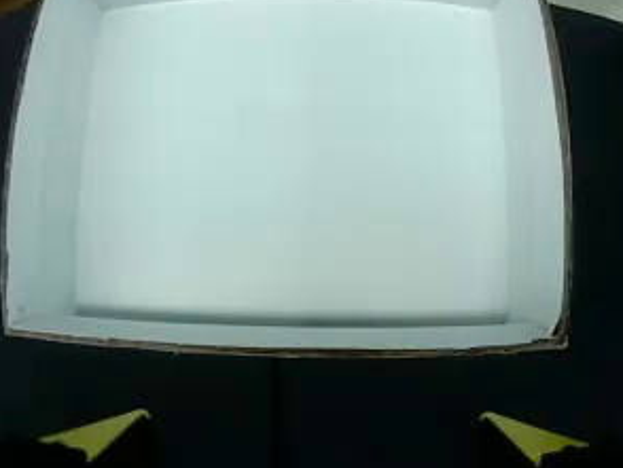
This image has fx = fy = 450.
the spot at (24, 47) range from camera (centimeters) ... 36.3
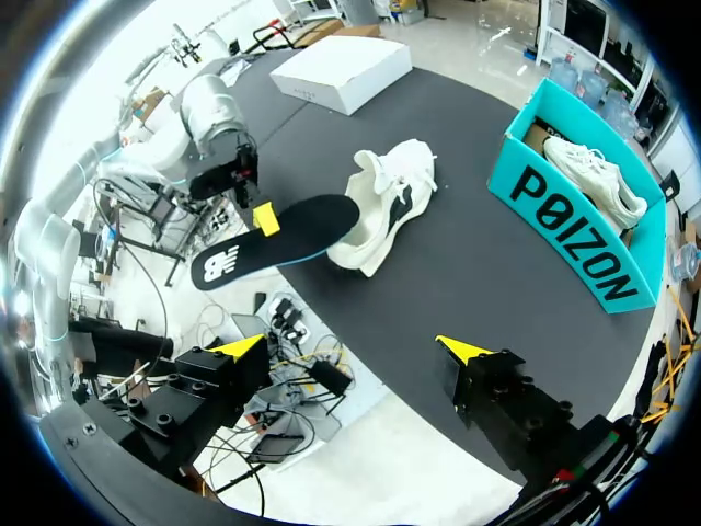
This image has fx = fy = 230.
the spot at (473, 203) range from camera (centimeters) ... 39.1
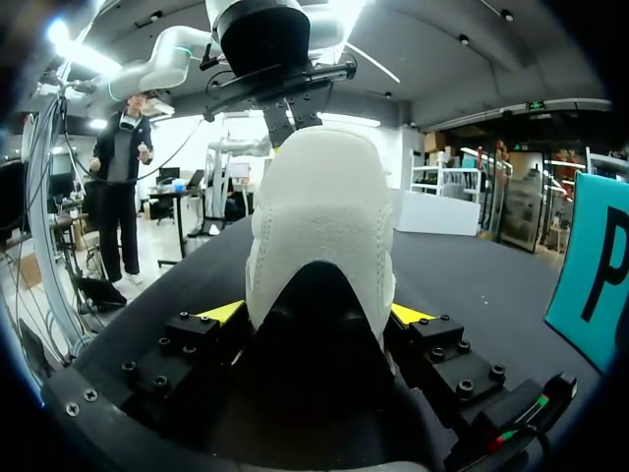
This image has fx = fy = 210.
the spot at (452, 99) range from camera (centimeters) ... 293.2
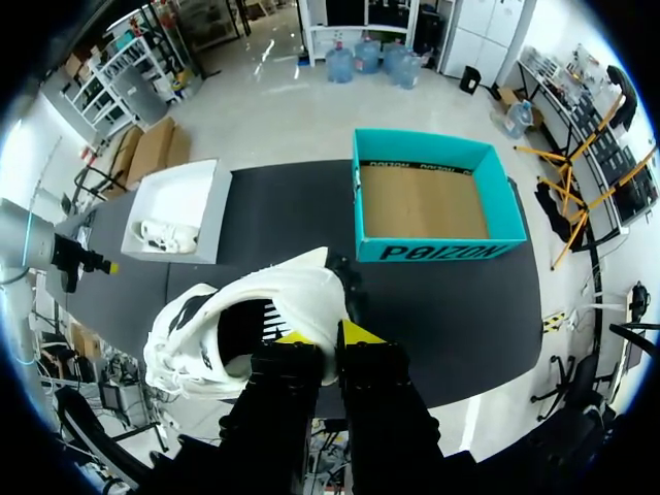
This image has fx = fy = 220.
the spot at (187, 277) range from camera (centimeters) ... 53.8
